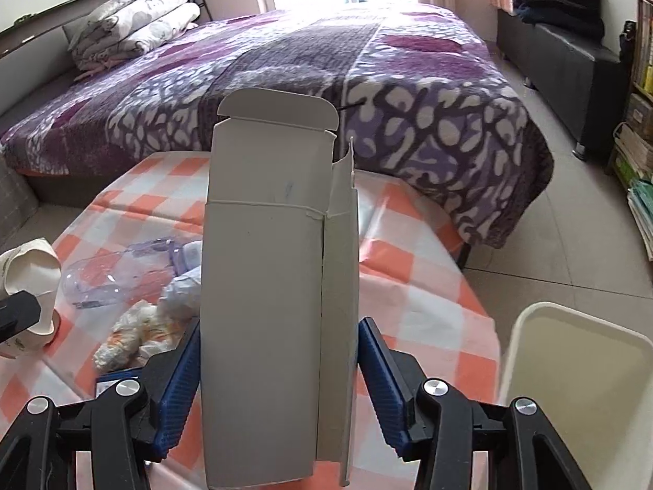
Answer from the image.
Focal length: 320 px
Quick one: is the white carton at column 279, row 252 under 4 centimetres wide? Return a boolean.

False

